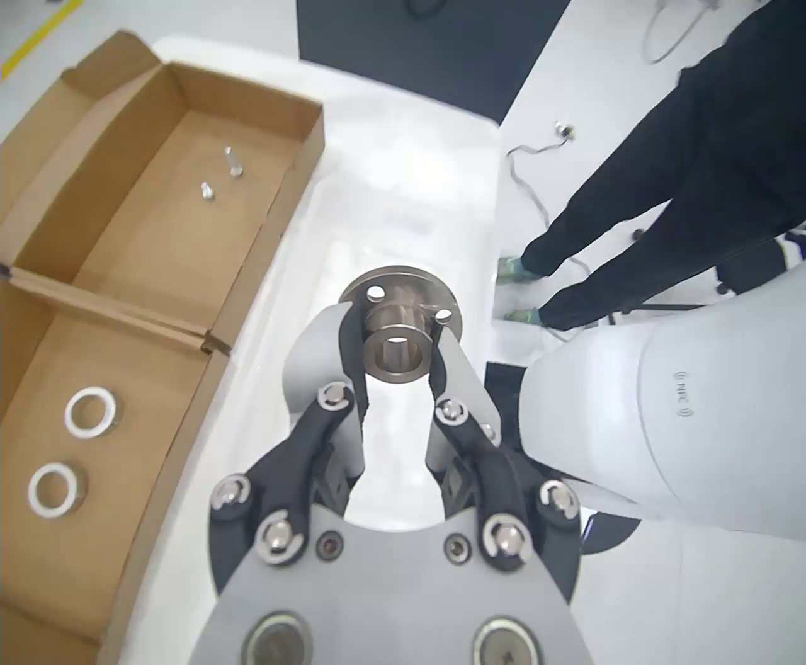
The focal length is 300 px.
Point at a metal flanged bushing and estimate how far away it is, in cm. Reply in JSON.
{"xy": [401, 303], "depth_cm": 11.9}
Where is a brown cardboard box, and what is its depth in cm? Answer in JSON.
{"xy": [130, 284], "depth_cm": 33.1}
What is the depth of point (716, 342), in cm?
23.4
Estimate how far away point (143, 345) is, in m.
0.314
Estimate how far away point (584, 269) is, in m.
1.406
